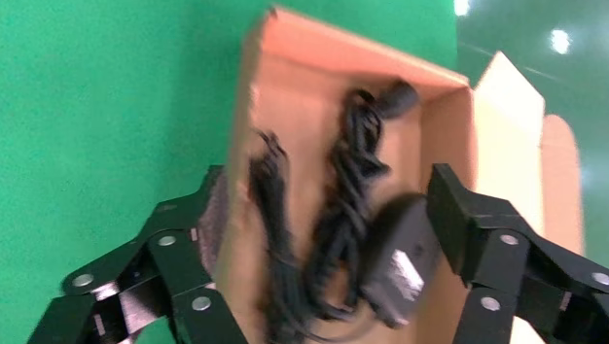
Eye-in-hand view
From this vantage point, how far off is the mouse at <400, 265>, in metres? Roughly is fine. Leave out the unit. 0.30
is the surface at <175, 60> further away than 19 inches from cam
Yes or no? No.
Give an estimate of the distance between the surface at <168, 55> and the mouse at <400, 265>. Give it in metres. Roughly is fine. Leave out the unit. 0.21
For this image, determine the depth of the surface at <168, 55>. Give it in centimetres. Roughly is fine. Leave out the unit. 28
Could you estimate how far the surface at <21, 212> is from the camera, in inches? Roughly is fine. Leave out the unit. 9
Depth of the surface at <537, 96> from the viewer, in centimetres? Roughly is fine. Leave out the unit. 43
